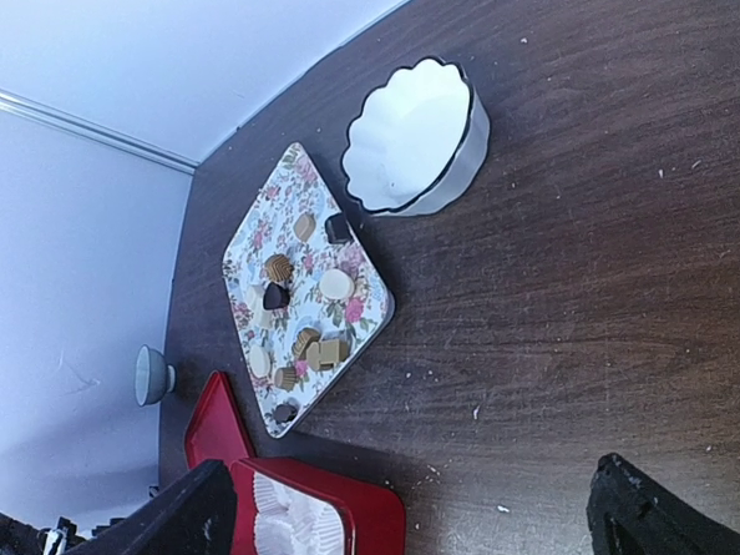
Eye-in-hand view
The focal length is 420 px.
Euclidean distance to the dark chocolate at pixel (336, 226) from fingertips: 30.8 centimetres
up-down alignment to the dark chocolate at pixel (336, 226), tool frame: down 3.6 centimetres
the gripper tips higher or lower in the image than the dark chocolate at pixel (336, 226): lower
